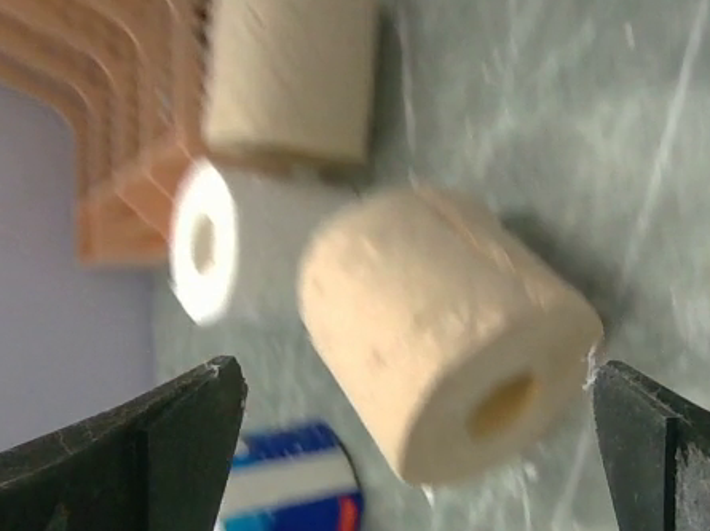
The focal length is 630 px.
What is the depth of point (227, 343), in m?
0.616
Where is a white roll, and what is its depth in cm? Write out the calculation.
Pixel: (244, 225)
Opposite edges: (241, 318), (269, 177)
Apparent size = √((269 − 241)² + (318 − 177)²) = 144 px
Actual size ≈ 9.2 cm
Distance = focal length × actual size / apparent size = 630 × 9.2 / 144 = 40.2 cm
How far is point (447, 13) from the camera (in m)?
0.387
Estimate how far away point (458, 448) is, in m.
0.282
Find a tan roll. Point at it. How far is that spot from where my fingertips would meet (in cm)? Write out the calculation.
Where the fingertips would meet: pixel (429, 367), depth ≈ 14.9 cm
Tan roll: pixel (453, 340), depth ≈ 24.2 cm
Ahead = object depth − fingertip depth = 24.2 − 14.9 = 9.3 cm
Right of the fingertips ≈ 0.7 cm
Down from the fingertips ≈ 0.0 cm
Total distance = √(ahead² + right² + down²) = √(9.3² + 0.7² + 0.0²) = 9.3 cm
